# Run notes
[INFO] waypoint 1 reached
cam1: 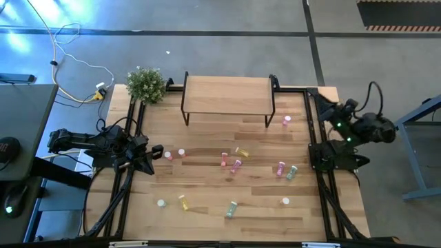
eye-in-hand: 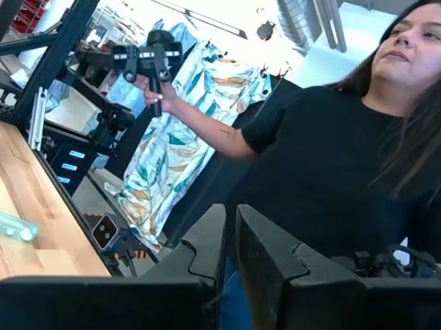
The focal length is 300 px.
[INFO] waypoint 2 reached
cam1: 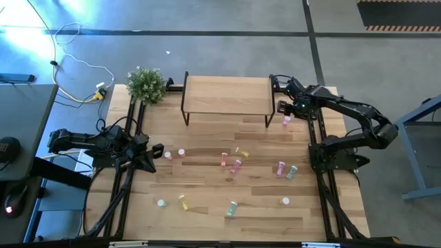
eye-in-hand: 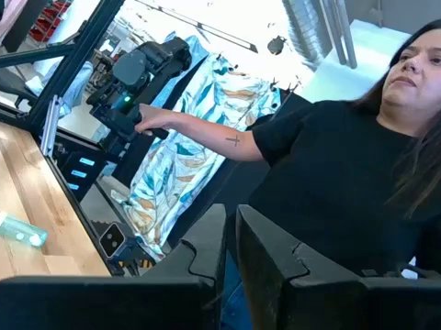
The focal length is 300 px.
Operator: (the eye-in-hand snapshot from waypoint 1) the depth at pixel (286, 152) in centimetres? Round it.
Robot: 62
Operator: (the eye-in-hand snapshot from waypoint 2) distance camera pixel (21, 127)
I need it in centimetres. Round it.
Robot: 67
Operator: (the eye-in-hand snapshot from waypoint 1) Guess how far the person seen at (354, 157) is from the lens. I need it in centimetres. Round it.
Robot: 57
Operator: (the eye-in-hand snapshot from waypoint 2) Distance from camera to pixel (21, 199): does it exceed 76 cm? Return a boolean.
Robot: false
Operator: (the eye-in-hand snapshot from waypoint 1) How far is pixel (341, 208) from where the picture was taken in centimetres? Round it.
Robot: 55
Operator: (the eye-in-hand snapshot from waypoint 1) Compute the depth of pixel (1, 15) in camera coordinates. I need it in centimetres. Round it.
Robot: 384
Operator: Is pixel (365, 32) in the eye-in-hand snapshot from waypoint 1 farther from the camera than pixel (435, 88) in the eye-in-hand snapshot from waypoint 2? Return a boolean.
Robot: true
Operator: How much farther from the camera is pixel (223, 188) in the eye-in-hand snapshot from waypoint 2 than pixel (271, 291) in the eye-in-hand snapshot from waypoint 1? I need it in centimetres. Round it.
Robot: 235
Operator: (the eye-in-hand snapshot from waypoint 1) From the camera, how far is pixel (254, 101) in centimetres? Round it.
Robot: 243
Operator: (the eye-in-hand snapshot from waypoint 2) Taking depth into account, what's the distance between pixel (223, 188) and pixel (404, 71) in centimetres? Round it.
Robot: 189
